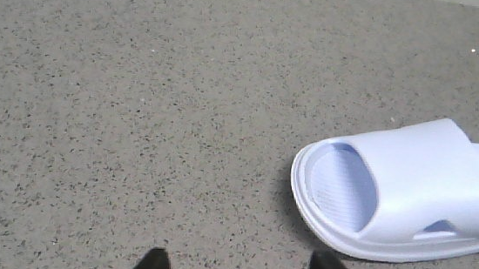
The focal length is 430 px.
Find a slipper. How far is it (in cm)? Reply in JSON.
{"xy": [413, 192], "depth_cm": 26.6}
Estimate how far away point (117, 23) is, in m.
0.392
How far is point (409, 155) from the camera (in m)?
0.286
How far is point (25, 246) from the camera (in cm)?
24.4
